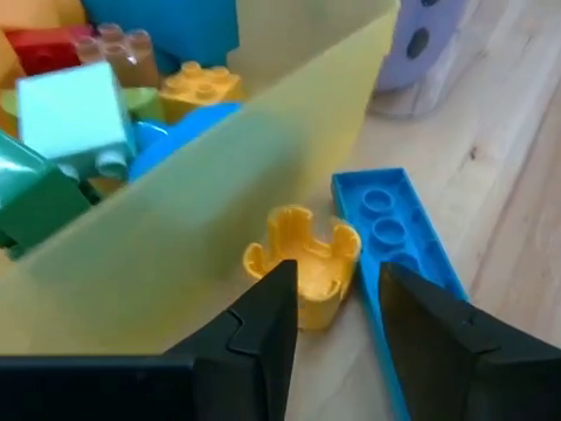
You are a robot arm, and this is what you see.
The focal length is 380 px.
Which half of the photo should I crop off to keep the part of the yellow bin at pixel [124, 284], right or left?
right

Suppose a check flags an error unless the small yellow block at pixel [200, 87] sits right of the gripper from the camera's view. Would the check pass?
no

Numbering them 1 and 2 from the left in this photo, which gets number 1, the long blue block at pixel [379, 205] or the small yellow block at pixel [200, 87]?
the small yellow block

